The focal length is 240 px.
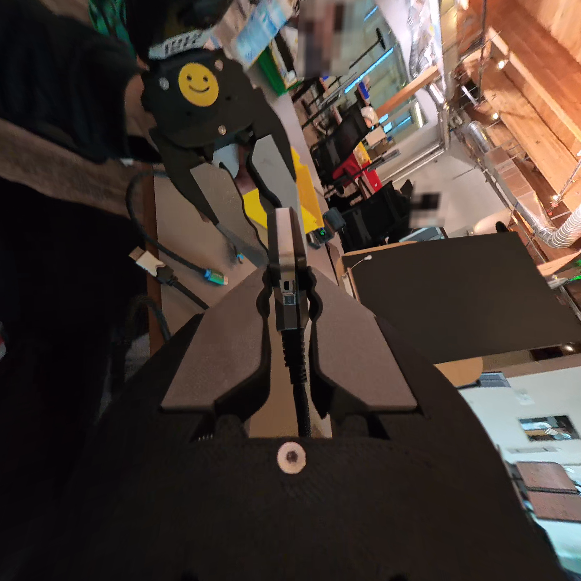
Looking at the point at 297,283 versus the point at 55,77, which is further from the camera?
the point at 55,77

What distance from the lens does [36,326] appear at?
0.963 feet

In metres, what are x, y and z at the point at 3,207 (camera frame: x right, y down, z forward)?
(-0.354, -0.102, 0.300)

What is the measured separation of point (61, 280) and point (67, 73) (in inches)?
9.31

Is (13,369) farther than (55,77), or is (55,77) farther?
(13,369)

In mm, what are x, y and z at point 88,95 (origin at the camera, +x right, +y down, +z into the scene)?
(-185, -179, 224)

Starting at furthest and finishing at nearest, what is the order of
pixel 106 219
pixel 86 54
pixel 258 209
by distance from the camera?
pixel 258 209, pixel 106 219, pixel 86 54

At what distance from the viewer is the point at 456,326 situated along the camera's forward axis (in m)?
0.521

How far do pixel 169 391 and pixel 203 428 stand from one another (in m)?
0.014

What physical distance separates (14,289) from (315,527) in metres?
0.396

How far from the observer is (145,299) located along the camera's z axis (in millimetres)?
284

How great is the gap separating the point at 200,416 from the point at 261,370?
0.020 m

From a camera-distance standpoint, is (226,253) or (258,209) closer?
(226,253)

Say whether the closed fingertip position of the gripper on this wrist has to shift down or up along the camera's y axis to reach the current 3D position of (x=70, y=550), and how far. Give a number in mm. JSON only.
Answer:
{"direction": "down", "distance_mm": 56}

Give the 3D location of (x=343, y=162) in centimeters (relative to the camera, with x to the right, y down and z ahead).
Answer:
(56.0, -134.3, 255.5)

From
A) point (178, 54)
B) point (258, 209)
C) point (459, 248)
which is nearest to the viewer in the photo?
point (178, 54)

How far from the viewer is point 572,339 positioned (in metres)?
0.508

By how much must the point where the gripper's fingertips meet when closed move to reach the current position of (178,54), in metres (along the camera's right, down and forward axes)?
(-0.072, -0.139, 0.005)

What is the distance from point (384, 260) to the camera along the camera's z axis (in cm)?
60.1

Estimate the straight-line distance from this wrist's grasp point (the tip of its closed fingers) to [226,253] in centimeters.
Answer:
28.8

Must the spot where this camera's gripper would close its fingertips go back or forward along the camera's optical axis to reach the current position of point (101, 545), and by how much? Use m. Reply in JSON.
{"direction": "back", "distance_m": 0.114}

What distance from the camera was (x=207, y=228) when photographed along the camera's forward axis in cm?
40.0

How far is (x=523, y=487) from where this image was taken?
290.8cm

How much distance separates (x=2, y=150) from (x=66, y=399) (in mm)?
1101

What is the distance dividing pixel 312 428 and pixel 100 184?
1316 mm

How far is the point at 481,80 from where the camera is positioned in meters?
4.742

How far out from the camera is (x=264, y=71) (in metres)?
1.050
